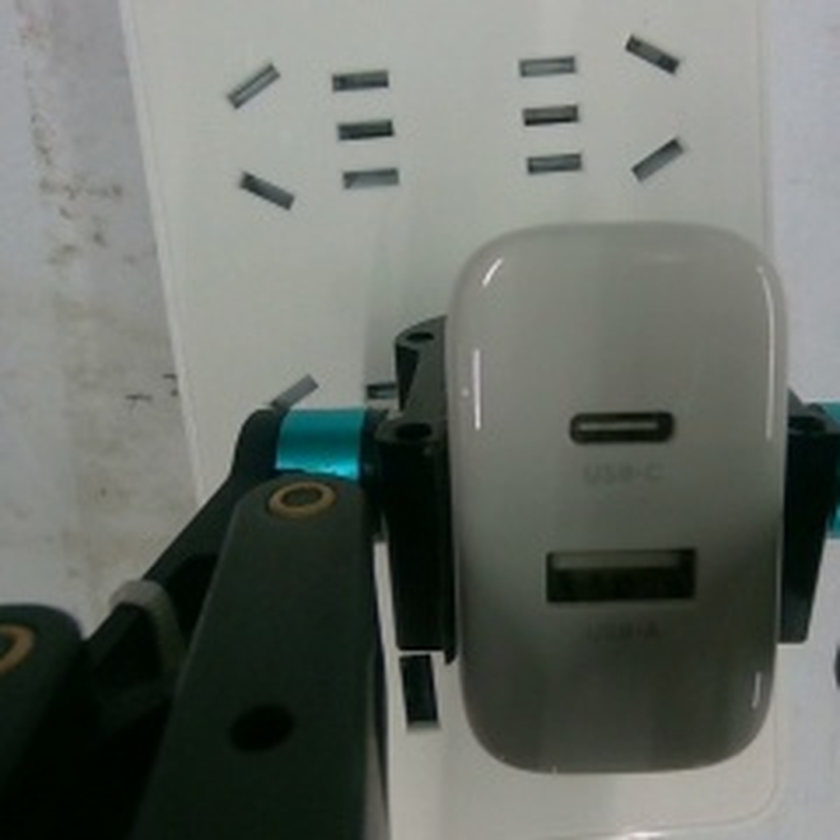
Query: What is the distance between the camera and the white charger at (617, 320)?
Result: 5.6cm
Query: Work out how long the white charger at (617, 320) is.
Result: 4.4cm
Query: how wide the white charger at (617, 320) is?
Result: 2.6cm
